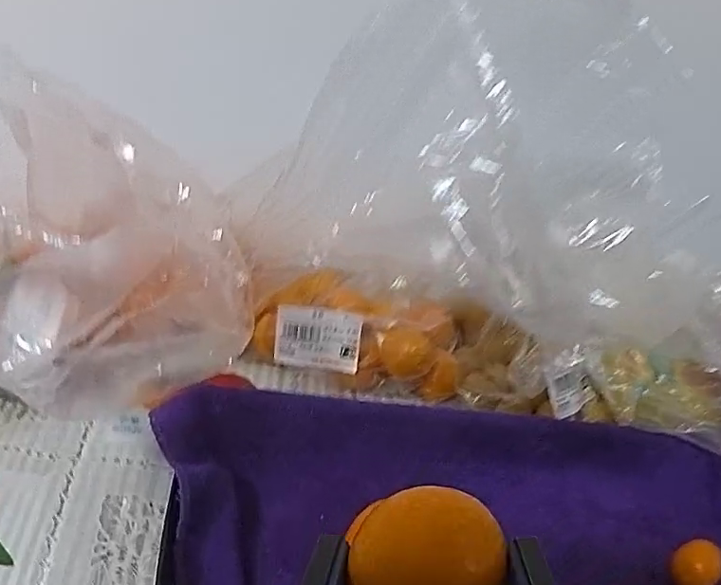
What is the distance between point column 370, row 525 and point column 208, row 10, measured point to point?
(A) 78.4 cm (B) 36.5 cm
B
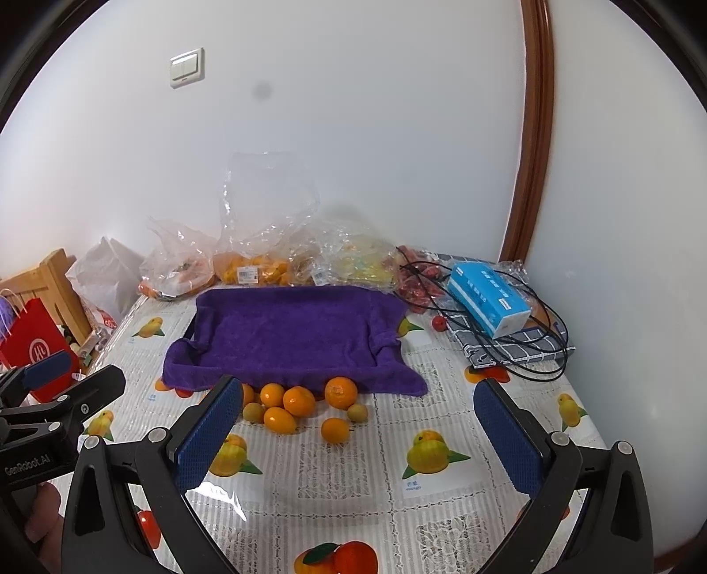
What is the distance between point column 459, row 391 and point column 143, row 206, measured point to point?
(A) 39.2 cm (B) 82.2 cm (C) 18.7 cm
B
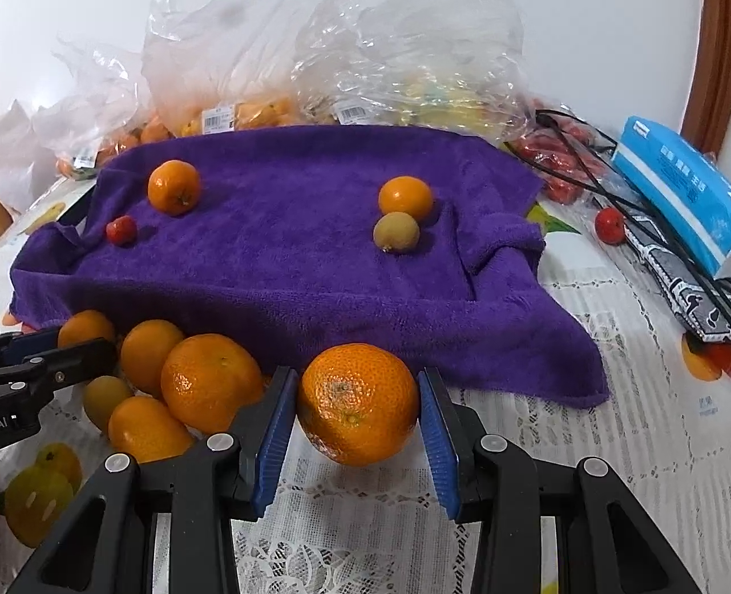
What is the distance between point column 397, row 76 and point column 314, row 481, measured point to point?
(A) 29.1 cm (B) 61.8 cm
A
